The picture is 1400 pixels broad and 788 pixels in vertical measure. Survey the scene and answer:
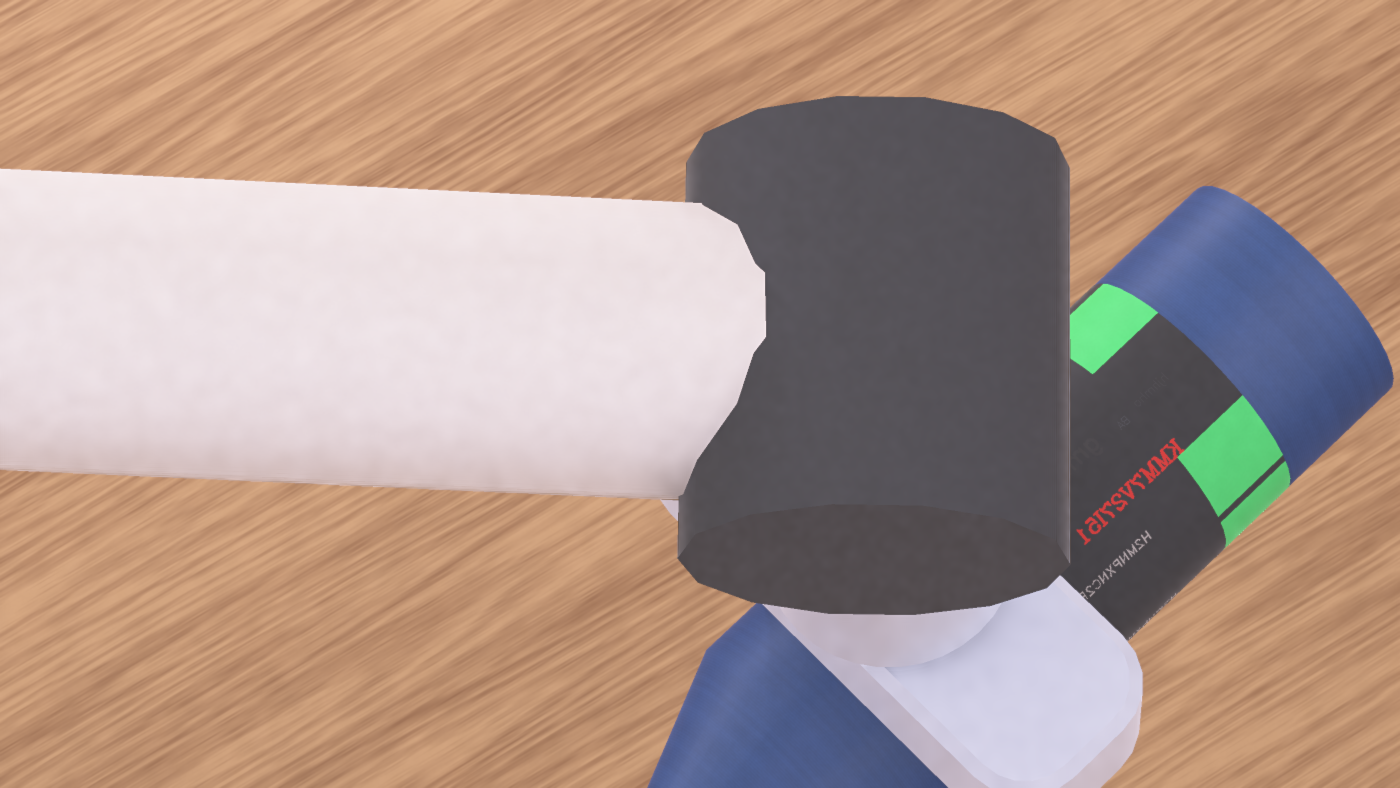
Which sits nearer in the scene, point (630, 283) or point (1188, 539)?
point (630, 283)

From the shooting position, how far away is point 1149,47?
73.15 inches

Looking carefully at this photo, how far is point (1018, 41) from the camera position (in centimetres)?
185.9

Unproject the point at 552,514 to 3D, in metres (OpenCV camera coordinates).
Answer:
(-0.049, 0.040, 1.805)

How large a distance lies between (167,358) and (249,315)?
0.065 ft

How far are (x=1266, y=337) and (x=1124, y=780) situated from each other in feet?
1.232

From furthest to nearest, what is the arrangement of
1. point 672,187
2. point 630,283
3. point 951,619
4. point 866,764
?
point 672,187, point 866,764, point 951,619, point 630,283

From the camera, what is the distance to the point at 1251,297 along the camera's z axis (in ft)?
4.693

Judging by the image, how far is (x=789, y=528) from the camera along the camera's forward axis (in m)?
1.165

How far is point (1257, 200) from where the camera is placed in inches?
72.45

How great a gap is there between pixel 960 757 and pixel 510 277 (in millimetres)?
222

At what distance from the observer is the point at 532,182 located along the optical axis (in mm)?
1843

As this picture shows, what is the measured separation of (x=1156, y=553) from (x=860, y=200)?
0.283 m

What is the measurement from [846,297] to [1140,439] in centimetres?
27.4

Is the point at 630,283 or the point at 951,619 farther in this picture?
the point at 951,619

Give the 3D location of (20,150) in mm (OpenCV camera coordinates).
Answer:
(-233, -83, 1847)

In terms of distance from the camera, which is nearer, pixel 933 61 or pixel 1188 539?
pixel 1188 539

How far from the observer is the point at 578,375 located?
3.825 feet

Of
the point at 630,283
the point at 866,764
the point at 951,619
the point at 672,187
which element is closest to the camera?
the point at 630,283

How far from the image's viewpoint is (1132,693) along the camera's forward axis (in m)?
1.326

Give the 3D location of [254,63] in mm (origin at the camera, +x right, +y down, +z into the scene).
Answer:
(-154, -114, 1857)

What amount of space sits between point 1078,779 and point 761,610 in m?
0.131

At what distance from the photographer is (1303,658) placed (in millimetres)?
1789
